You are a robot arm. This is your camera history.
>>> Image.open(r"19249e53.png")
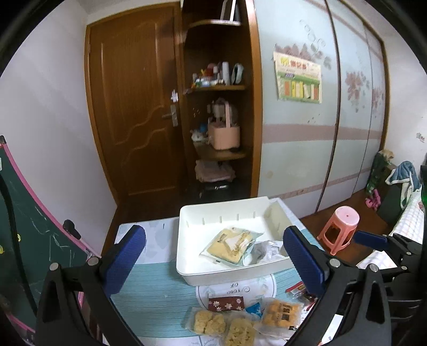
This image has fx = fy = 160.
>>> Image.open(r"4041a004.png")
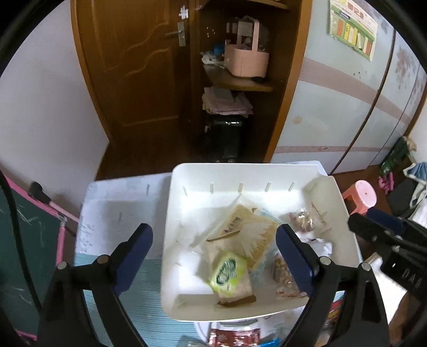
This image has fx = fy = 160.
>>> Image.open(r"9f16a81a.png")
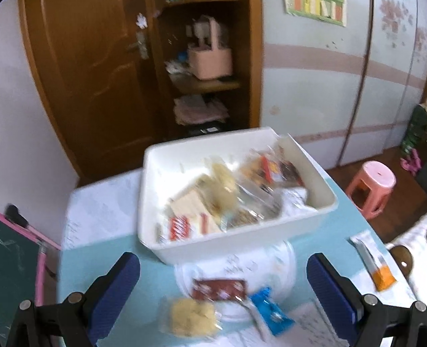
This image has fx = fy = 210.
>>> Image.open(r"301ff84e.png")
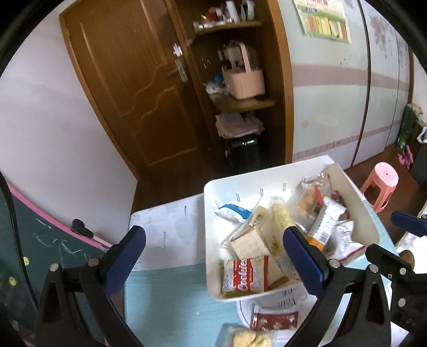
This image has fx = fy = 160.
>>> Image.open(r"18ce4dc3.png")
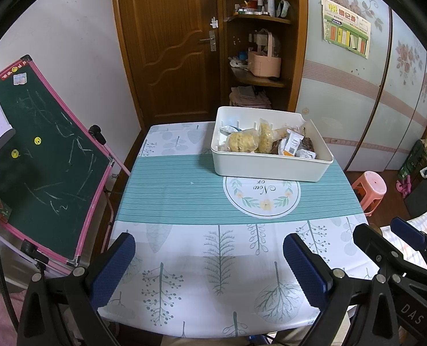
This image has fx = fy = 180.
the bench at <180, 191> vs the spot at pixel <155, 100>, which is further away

the spot at pixel <155, 100>

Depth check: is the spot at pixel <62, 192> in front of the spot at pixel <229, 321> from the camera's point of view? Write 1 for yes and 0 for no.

0

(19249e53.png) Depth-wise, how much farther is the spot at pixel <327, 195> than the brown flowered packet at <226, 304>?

~1056 millimeters

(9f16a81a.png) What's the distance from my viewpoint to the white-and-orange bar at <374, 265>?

~257 millimeters

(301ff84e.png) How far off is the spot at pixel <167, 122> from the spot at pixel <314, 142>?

~1133 millimeters

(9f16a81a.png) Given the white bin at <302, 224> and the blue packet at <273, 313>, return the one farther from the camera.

the white bin

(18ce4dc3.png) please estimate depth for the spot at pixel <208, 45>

~1205 millimeters

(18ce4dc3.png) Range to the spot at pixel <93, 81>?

~870 millimeters

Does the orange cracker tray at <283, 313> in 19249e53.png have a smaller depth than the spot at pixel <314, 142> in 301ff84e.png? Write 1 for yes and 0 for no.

1

